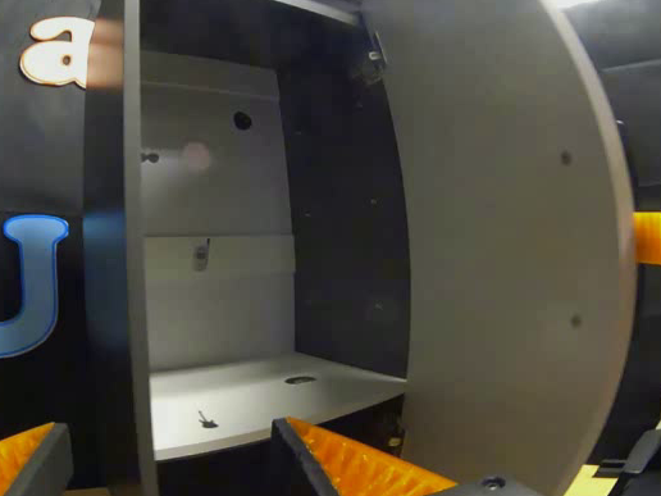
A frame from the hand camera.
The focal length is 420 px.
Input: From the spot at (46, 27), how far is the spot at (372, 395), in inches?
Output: Best guess: 40.2 inches.
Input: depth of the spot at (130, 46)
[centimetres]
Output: It's about 29.6 centimetres away.
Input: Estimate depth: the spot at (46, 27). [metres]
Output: 0.625 metres from the camera.
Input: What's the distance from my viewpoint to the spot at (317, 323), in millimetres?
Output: Depth: 709 millimetres.
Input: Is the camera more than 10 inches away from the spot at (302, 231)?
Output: yep
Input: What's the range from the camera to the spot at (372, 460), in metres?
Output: Looks like 0.124 metres.
